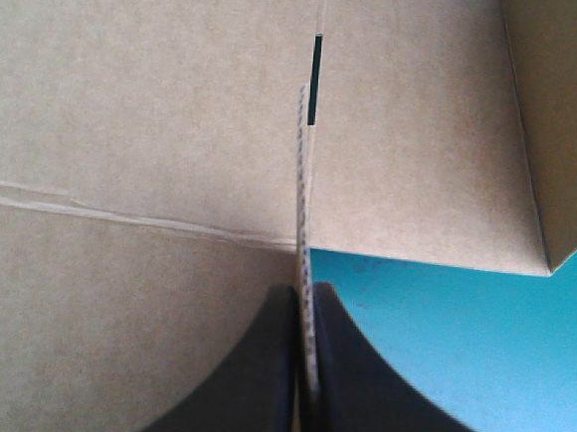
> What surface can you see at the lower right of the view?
A plain teal-blue surface is visible there.
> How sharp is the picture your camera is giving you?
Mostly clear, but blurry at the bottom centre.
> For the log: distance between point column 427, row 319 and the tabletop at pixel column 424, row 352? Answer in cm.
1.8 cm.
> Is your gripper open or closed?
It looks closed, with its dark fingers together around a thin upright edge.
